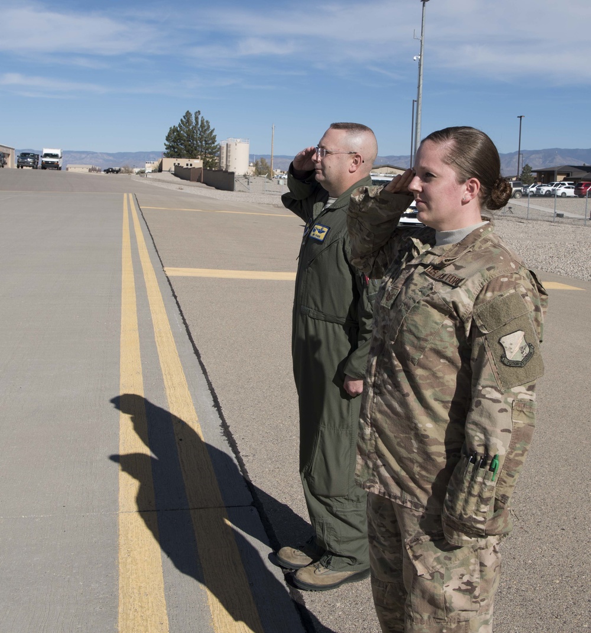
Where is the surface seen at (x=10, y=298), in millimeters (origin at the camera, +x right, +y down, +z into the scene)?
(-3471, -223, 8211)

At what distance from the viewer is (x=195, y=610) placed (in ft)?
8.98

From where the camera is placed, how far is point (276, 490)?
378 centimetres

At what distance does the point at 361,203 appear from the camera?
221 cm

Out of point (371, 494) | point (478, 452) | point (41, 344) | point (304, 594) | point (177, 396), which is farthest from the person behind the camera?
point (41, 344)

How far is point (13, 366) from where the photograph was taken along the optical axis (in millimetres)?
5707

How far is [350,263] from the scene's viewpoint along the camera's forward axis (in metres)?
2.80

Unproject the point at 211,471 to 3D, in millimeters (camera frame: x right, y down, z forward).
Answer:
(-494, 908, 3955)

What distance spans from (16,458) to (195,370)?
1979mm

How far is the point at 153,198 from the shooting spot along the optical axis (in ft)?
97.3

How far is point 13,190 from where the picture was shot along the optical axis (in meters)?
31.3

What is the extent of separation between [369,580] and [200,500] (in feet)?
3.37

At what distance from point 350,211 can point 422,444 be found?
0.82 meters

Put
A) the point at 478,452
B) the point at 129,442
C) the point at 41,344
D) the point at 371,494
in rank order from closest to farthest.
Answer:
1. the point at 478,452
2. the point at 371,494
3. the point at 129,442
4. the point at 41,344

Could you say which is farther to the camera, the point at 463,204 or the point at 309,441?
the point at 309,441

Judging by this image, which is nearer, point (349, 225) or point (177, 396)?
point (349, 225)

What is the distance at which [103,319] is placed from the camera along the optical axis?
7.34 meters

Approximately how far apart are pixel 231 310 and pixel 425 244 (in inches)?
246

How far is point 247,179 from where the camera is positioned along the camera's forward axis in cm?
4675

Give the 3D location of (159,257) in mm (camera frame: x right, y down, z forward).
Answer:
(-2356, -1016, 11719)

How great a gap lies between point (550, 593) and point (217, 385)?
10.3 ft

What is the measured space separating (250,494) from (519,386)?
7.47 ft

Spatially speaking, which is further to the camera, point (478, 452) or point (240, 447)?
point (240, 447)
